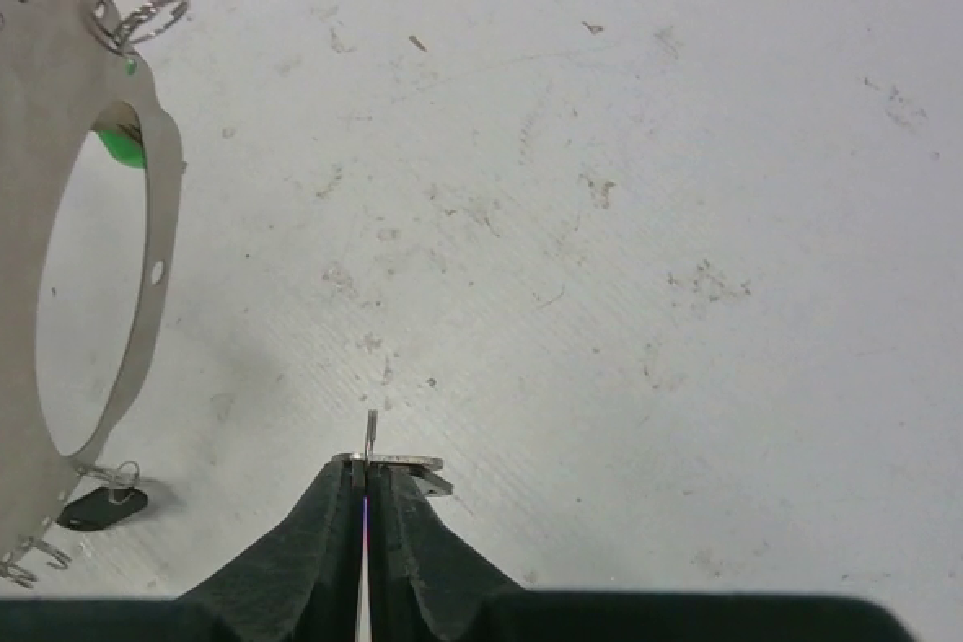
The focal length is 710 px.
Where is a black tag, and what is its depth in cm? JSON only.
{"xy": [106, 505], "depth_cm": 30.7}
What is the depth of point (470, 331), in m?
0.327
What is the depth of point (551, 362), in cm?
32.2
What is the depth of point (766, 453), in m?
0.308
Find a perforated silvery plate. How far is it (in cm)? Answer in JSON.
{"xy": [15, 80], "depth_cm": 15.4}
